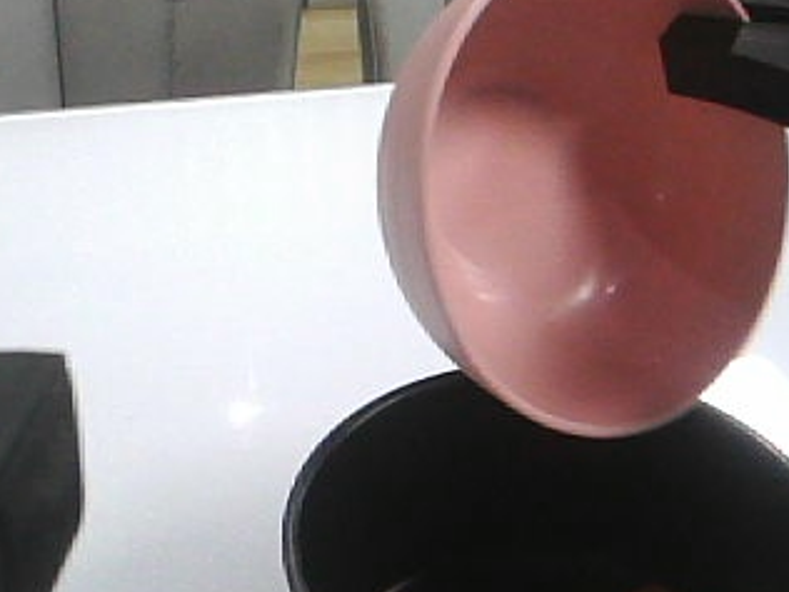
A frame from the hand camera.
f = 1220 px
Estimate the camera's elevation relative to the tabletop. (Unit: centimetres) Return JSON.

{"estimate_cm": 34.0}

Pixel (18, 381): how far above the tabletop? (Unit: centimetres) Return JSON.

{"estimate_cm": 27.7}

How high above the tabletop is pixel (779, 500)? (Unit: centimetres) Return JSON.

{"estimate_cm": 8.1}

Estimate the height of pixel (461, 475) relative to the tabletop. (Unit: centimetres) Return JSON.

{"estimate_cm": 4.8}

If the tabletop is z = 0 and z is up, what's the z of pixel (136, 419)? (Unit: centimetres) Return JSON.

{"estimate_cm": 0.0}

